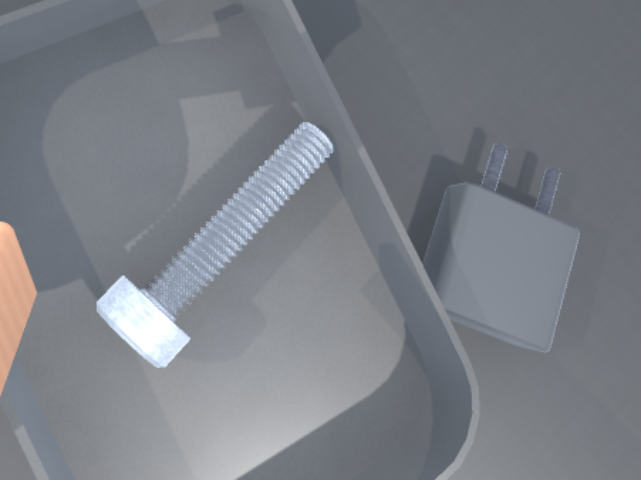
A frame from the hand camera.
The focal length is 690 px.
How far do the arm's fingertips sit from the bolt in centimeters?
7.4 cm
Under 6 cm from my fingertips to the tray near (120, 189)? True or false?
False
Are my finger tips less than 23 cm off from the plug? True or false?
True
